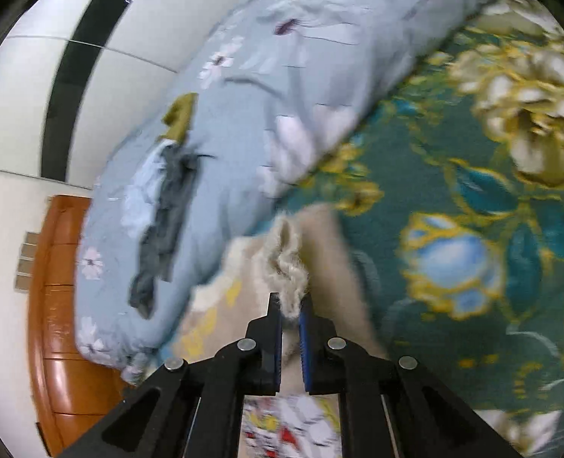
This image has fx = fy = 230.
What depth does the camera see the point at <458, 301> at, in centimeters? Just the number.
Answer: 10.6
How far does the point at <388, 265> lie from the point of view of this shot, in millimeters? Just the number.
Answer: 144
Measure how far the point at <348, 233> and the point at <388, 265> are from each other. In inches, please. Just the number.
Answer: 1.6
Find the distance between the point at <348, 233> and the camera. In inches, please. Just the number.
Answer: 6.6
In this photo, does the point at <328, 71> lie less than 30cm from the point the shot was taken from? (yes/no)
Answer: yes
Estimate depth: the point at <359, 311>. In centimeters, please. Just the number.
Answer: 13.8
